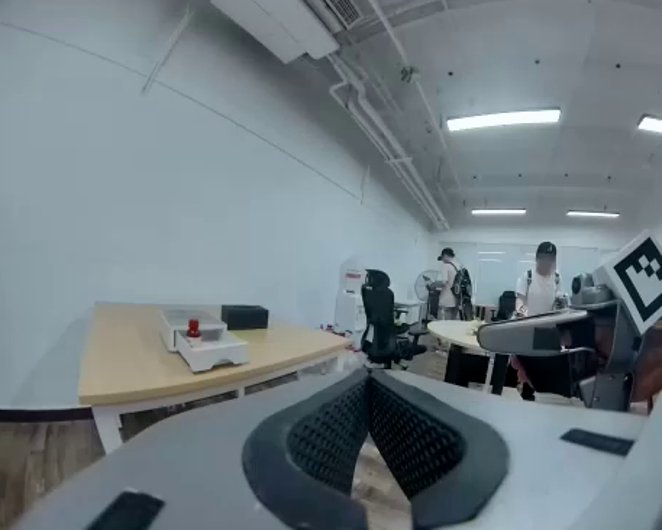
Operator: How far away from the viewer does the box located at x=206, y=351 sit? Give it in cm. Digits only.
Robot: 54
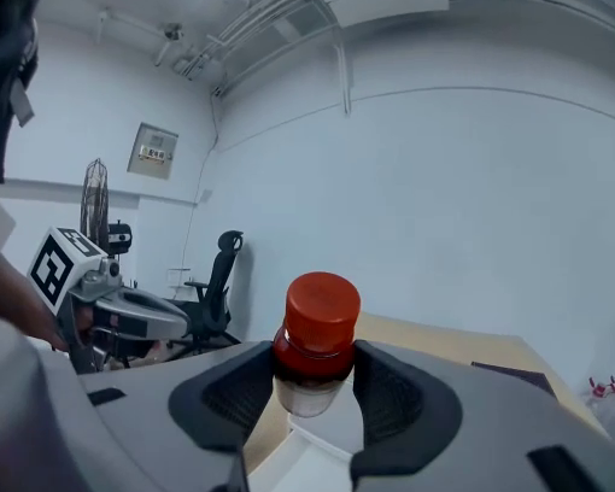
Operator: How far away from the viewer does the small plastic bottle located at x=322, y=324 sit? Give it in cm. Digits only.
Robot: 6
